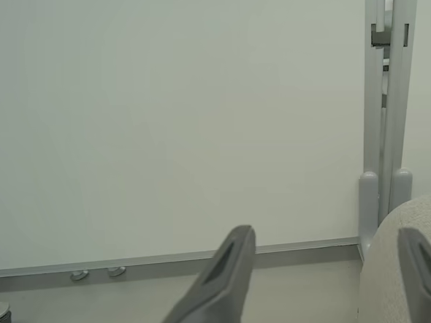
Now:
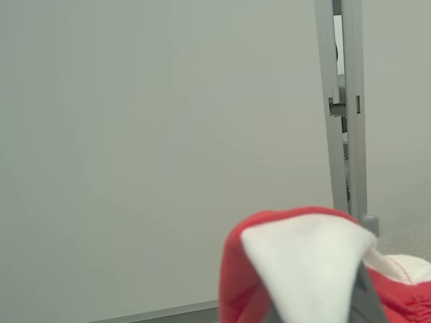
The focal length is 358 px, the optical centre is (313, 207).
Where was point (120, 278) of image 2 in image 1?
[125, 218]
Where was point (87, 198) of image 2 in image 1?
[88, 127]
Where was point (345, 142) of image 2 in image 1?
[385, 83]
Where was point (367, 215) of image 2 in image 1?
[401, 171]
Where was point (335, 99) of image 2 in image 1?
[379, 25]
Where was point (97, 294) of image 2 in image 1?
[101, 233]
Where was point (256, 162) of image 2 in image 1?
[279, 99]
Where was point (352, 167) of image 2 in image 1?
[389, 113]
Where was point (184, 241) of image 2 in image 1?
[194, 183]
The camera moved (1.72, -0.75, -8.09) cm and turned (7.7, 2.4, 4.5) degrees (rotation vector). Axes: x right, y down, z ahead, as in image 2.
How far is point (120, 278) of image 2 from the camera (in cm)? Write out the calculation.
Same point in image 1: (125, 218)
Lens distortion: small
Corrected for the turn = (125, 218) rotated by (-7.7, -2.4, -4.5) degrees = (106, 283)
Disparity in x = 106 - 120 = -14 px
Pixels from centre = 106 - 313 = -207 px
Depth = (focal length × move right - pixels from centre × move ahead) / disparity = (358 × 1.72 - (-207) × (-8.09)) / (-14) = (615.76 - 1674.63) / (-14) = -1058.87 / (-14) = 75.6 cm
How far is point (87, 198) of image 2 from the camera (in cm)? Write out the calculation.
Same point in image 1: (88, 127)
Lens distortion: small
Corrected for the turn = (88, 127) rotated by (-7.7, -2.4, -4.5) degrees = (67, 193)
Disparity in x = 67 - 87 = -20 px
Pixels from centre = 67 - 313 = -246 px
Depth = (focal length × move right - pixels from centre × move ahead) / disparity = (358 × 1.72 - (-246) × (-8.09)) / (-20) = (615.76 - 1990.14) / (-20) = -1374.38 / (-20) = 68.7 cm
